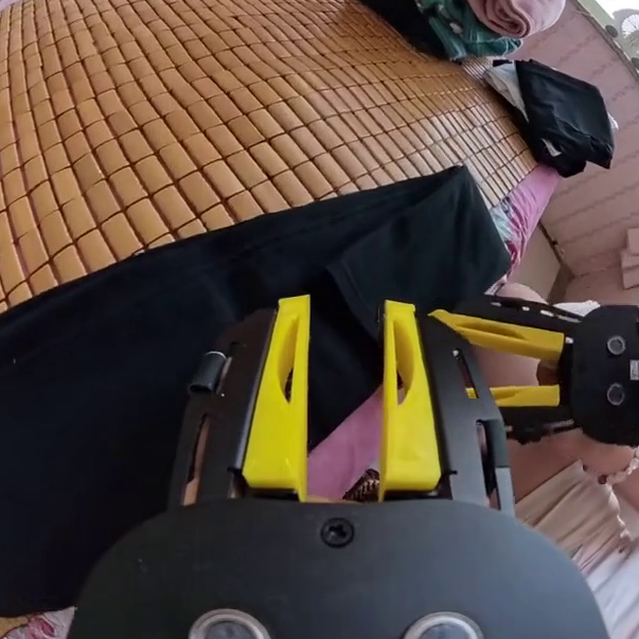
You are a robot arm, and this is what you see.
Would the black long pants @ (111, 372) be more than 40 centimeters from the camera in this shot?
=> No.
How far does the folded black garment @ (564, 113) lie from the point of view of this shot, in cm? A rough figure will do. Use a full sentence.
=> The folded black garment @ (564, 113) lies at roughly 37 centimeters from the camera.
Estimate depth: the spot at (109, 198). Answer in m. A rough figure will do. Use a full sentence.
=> From the viewpoint of this photo, the spot at (109, 198) is 0.19 meters away.
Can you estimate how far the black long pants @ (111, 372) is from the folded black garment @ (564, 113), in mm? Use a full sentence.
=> From the folded black garment @ (564, 113) to the black long pants @ (111, 372) it is 789 millimeters.
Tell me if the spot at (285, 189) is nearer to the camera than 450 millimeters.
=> Yes.
